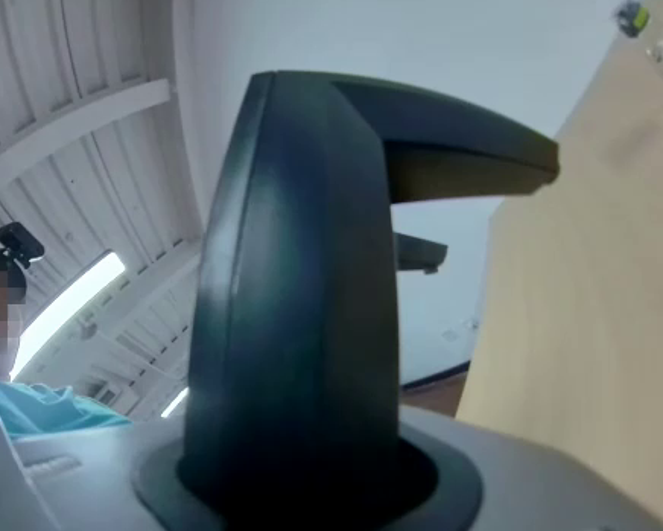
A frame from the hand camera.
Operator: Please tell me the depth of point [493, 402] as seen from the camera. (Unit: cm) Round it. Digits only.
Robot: 29
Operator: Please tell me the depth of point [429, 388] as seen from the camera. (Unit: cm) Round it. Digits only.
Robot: 164
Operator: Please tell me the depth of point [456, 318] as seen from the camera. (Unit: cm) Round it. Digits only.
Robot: 119
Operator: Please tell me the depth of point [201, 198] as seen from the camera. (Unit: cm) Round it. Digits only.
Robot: 166
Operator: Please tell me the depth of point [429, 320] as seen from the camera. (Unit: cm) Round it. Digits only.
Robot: 132
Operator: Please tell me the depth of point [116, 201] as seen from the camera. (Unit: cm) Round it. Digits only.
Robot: 127
